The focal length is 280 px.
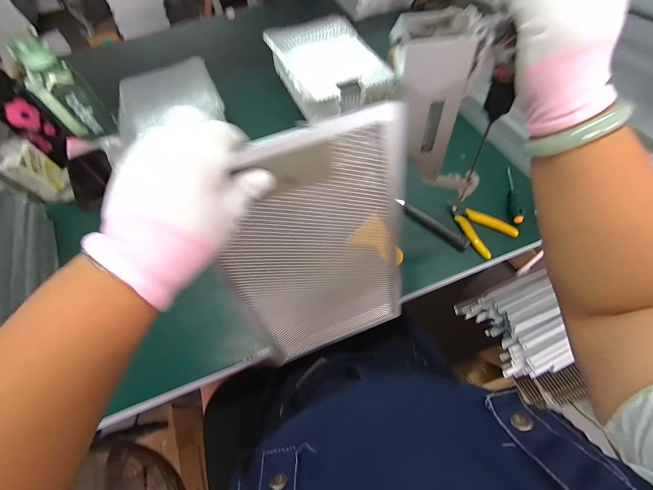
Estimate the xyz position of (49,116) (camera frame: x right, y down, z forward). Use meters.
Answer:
(-0.598, -0.277, 0.614)

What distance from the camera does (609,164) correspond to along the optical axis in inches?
8.59

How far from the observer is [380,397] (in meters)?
0.35

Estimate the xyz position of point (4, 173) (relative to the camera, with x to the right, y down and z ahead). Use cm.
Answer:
(-61.8, -13.6, 54.5)

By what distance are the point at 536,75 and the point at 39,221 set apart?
81.6cm

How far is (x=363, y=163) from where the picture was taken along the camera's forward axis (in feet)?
0.88

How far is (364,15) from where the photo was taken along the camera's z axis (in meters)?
0.92

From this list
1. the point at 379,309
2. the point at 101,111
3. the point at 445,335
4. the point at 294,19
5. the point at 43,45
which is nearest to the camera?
the point at 379,309

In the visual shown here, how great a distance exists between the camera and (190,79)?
0.66 metres

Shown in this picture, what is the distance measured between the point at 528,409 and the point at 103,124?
91.3cm

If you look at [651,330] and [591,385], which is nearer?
[651,330]

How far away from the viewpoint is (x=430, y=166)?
0.36 m

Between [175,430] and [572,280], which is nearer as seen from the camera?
[572,280]

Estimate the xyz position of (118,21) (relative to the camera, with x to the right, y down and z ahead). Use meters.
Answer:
(-1.430, -1.537, 1.956)

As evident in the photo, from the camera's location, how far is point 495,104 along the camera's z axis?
0.976 feet

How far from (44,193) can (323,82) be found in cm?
63.9

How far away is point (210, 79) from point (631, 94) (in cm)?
74.4

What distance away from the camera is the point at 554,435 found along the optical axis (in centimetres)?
19.3

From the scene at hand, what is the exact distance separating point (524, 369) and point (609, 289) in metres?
0.36

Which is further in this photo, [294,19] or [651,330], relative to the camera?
[294,19]

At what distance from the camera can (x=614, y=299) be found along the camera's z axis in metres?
0.24

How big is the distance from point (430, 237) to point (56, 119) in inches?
32.80

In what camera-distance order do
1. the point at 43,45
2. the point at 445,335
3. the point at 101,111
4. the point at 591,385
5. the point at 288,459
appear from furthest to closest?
the point at 445,335 > the point at 101,111 > the point at 43,45 > the point at 591,385 > the point at 288,459
